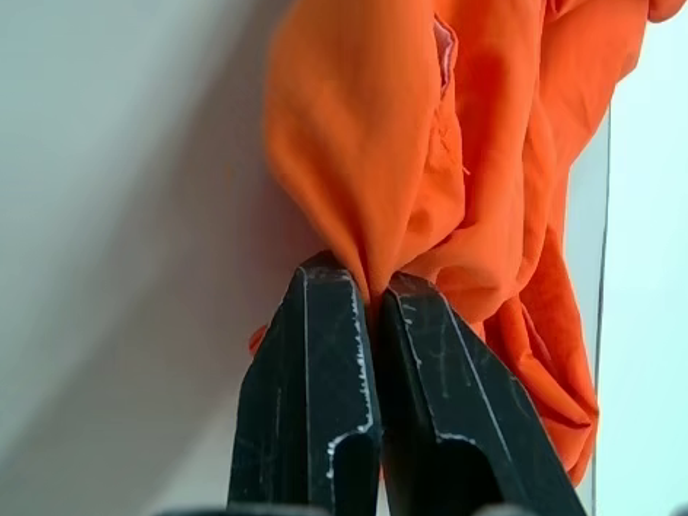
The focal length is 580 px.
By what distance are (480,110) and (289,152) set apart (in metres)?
0.052

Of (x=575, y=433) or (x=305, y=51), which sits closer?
(x=305, y=51)

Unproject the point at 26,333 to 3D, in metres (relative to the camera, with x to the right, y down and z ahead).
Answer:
(-0.072, 0.017, 0.128)

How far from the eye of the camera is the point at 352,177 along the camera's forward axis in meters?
0.087

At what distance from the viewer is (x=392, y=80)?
0.089m

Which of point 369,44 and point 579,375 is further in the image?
point 579,375

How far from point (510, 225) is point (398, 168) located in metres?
0.042

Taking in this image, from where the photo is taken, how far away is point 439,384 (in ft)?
0.215

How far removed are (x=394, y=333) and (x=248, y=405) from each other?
20 mm

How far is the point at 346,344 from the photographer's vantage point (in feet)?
0.224

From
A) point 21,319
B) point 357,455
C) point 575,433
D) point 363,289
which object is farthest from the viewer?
point 575,433

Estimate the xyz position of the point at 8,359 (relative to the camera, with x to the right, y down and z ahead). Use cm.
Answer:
(-7.5, 2.3, 12.5)

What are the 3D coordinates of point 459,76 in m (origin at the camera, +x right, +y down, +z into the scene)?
(0.026, -0.041, 0.129)

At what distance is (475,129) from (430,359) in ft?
0.225

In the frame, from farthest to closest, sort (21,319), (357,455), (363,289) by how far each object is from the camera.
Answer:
(21,319)
(363,289)
(357,455)

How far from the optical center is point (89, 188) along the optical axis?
0.434 feet

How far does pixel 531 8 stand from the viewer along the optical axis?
5.30 inches

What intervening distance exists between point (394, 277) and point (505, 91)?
6.1 centimetres

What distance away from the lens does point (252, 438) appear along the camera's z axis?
0.062 meters

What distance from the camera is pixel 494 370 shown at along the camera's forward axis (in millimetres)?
69

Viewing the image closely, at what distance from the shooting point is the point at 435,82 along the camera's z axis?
93 millimetres

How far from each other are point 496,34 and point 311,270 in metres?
0.080
